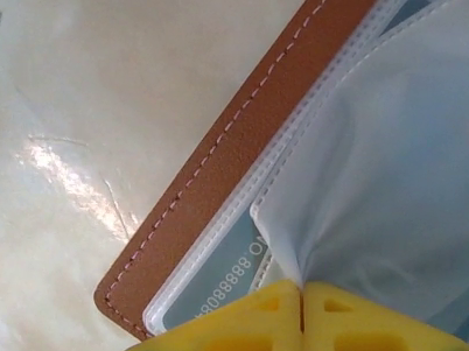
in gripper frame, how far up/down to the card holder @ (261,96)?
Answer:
up by 1.4 inches
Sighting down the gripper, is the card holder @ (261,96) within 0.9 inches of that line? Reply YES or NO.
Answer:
NO
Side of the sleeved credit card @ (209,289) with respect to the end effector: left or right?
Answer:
left
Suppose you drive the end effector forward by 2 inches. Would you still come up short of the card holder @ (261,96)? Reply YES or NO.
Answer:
NO
